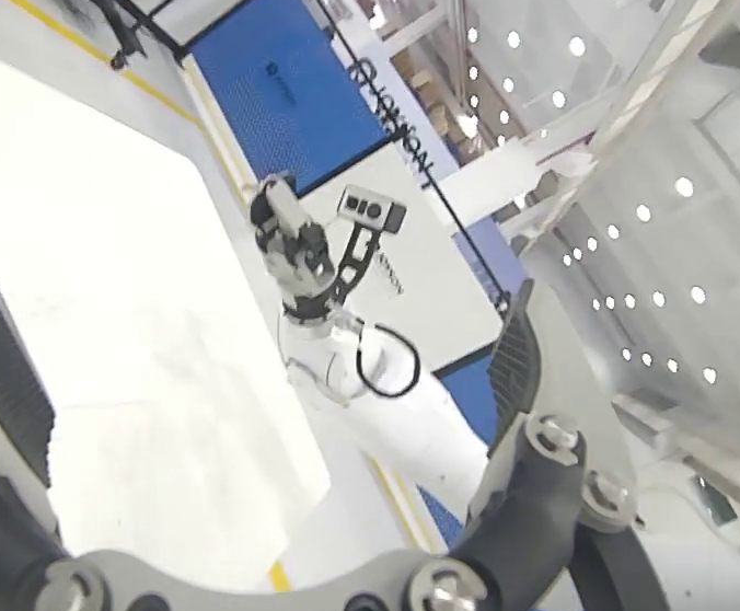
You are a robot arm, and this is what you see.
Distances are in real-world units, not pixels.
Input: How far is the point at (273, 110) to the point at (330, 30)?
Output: ~67.5 centimeters
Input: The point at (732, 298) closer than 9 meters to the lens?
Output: Yep
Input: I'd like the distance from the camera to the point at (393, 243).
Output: ~341.8 centimeters
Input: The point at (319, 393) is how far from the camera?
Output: ~55.6 centimeters
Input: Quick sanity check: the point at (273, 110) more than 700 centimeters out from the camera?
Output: Nope
